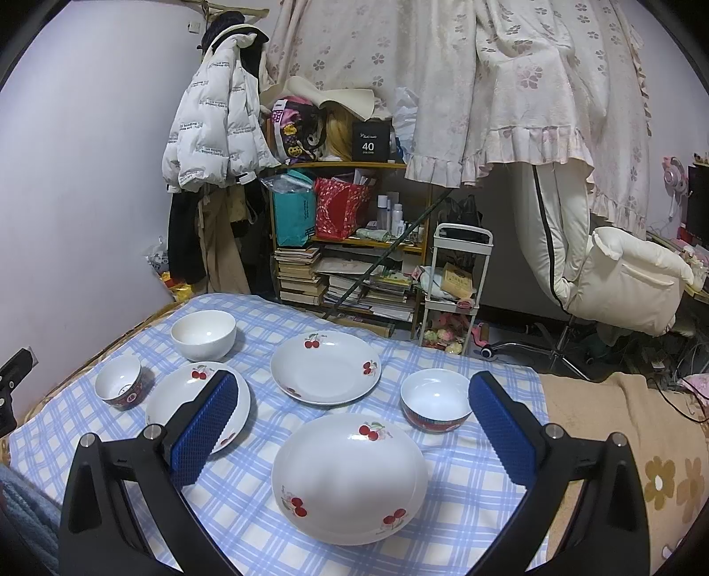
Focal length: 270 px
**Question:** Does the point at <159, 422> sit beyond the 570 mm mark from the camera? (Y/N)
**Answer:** N

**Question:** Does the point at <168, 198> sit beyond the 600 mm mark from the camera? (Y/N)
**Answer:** Y

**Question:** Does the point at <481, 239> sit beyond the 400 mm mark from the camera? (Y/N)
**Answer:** Y

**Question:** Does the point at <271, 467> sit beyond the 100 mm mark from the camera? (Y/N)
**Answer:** Y

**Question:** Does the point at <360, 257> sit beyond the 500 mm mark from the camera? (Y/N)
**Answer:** Y

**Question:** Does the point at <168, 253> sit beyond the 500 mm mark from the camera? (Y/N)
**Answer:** Y

